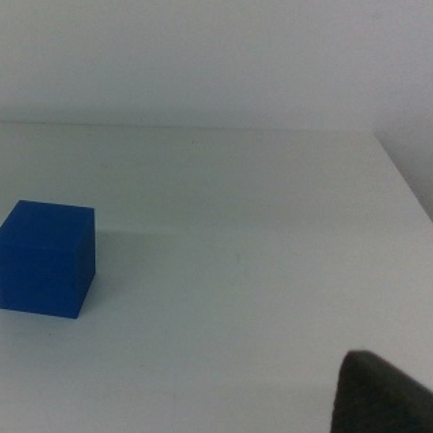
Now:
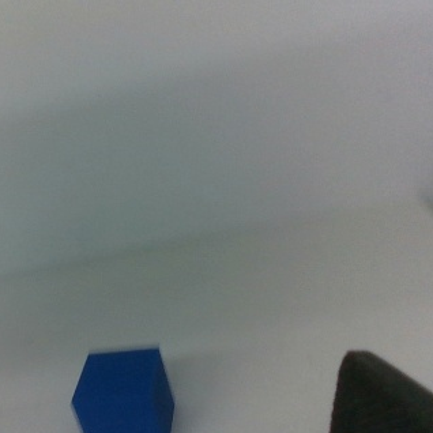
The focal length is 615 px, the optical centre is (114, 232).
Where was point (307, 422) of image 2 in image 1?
[224, 311]
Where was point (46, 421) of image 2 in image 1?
out of view
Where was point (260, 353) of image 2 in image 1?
[192, 243]
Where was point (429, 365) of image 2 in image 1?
[354, 284]
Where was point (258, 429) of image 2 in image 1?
[174, 308]
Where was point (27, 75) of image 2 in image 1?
out of view
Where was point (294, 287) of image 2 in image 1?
[238, 195]
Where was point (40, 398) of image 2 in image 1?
out of view
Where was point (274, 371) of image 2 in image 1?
[202, 261]
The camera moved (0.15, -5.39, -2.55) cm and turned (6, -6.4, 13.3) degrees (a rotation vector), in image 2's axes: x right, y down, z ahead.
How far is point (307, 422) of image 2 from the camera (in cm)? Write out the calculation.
Same point in image 1: (224, 311)
Lens distortion: small
Corrected for the turn = (224, 311) rotated by (-6, 6.4, -13.3) degrees = (322, 343)
Shift in y = 343 - 422 = -79 px
Pixels from centre = 343 - 232 = 111 px
Depth = (focal length * move down - pixels from centre * move ahead) / shift = (615 * (-5.39) - 111 * (-2.55)) / (-79) = (-3314.85 - (-283.05)) / (-79) = -3031.8 / (-79) = 38.4 cm
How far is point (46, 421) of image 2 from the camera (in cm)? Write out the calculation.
Same point in image 1: out of view, so can't triangulate
Estimated depth: about 44.3 cm
